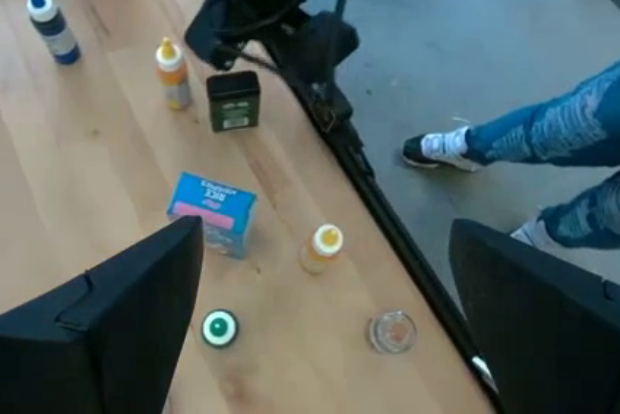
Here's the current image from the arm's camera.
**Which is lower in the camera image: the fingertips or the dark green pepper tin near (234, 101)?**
The fingertips.

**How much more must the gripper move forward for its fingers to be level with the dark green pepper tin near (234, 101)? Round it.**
~42 cm.

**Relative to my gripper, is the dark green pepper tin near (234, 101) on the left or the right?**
Left.

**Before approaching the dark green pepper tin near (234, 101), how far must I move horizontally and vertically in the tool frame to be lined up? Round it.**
Left by 6 cm / down by 7 cm.

